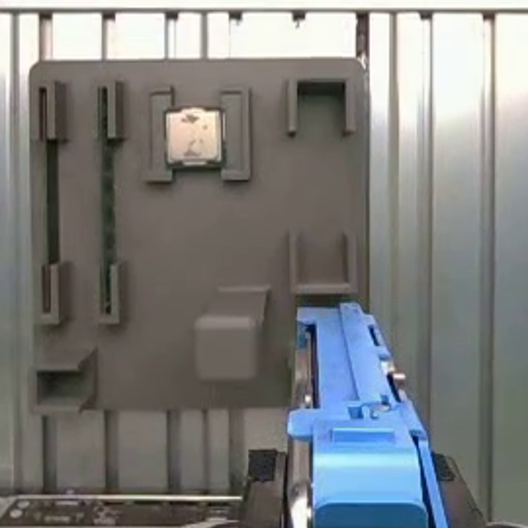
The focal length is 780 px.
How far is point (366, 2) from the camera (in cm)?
48.0
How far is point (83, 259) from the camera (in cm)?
47.2
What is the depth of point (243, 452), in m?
0.483
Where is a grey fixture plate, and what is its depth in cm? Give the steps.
Location: (141, 292)
Edge pixels: (198, 60), (201, 407)
Size in the image = √((201 - 198)² + (407 - 60)²) = 347 px
Real size ≈ 21.3 cm
Depth = focal length × real size / size in the image = 780 × 21.3 / 347 = 47.9 cm
